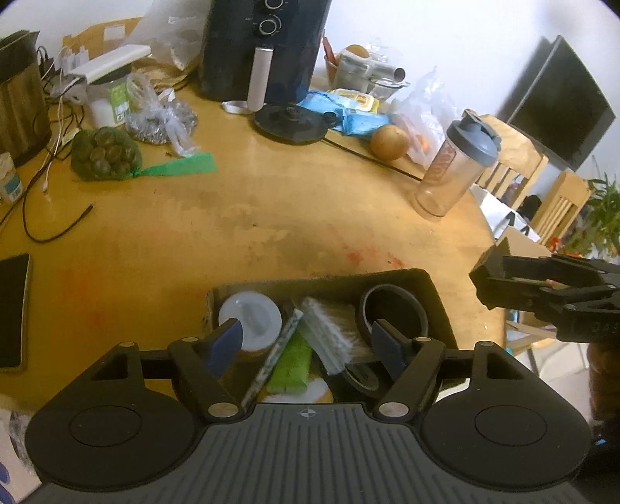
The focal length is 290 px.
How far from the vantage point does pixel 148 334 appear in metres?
0.260

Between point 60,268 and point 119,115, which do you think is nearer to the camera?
point 60,268

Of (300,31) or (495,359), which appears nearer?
(495,359)

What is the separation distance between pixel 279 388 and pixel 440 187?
0.327 metres

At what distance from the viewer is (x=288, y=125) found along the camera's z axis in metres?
0.477

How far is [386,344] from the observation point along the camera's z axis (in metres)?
0.121

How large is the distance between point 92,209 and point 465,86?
29.98 inches

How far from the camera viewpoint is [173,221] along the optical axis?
0.343 metres

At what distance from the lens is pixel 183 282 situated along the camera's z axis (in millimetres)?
301

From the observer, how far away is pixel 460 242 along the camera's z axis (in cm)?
41.5

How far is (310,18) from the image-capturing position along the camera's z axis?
1.217 feet

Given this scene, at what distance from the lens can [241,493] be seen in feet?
0.118

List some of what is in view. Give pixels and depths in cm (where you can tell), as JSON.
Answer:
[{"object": "green packet", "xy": [293, 362]}, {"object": "white lid", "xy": [255, 314], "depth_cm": 22.8}, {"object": "white-bristled brush", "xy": [329, 333]}, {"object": "black ring", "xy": [391, 306]}, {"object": "cardboard container", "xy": [433, 294]}]

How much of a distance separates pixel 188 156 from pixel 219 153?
0.174 feet

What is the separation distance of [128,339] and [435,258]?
1.323 ft

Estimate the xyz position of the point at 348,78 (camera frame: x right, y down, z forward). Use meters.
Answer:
(0.082, -0.355, 0.485)

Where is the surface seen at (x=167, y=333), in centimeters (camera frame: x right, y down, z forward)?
(-14.4, 7.7, 26.6)
